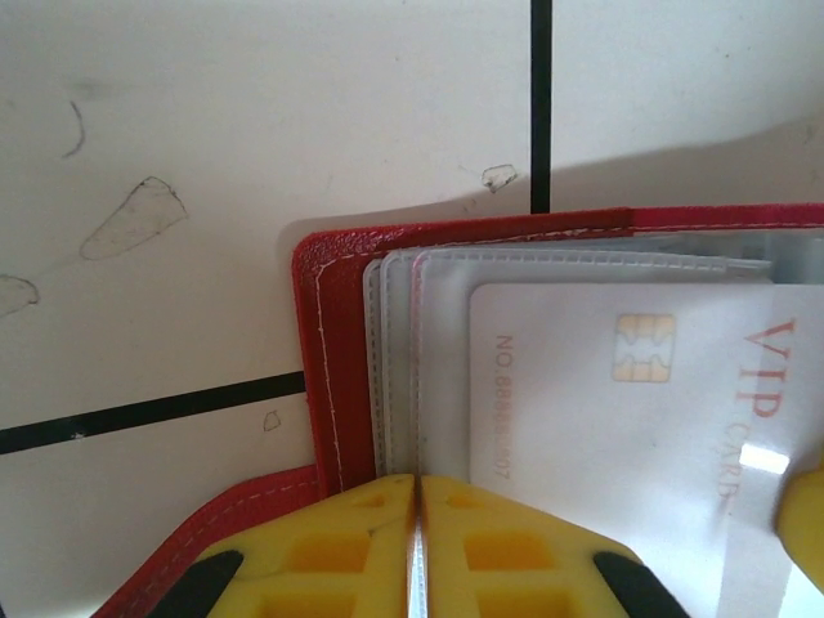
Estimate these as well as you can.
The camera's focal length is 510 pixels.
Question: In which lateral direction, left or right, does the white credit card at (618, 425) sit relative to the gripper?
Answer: Right

